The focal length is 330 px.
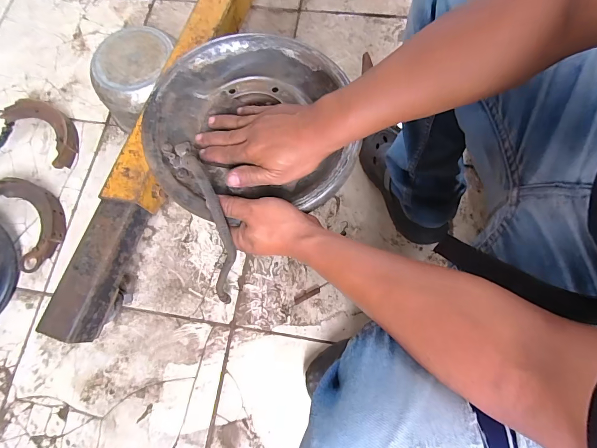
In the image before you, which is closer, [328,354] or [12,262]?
[328,354]

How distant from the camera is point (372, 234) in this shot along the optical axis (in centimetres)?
69.1

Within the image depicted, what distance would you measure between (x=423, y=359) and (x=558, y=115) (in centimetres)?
28.9

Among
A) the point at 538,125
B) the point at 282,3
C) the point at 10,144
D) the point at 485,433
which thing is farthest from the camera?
the point at 282,3

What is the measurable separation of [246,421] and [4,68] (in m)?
1.01

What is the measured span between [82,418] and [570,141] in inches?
33.17

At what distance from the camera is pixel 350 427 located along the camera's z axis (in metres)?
0.21

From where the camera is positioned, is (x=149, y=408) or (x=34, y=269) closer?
(x=149, y=408)

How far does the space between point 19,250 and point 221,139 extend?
1.987 feet

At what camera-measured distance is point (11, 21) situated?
896 mm

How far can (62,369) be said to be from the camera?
25.20 inches

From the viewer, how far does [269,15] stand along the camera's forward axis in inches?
34.55

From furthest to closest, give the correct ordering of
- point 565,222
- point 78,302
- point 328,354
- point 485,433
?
point 328,354 > point 78,302 > point 565,222 > point 485,433

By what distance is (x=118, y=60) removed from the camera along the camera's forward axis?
0.69 m

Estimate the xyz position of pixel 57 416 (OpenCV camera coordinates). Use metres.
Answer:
(-0.441, 0.352, 0.615)

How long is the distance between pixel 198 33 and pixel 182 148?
38.0cm

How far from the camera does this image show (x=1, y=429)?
0.61 metres

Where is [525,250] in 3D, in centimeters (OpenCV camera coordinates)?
(22.1, 2.6, 32.5)

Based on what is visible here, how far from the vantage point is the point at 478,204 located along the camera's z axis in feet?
2.26

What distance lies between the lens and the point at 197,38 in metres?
0.65

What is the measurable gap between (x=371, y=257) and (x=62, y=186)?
74.7cm

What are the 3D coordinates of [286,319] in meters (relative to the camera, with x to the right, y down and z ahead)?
(-0.023, 0.186, 0.650)

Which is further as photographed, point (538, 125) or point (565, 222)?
point (538, 125)
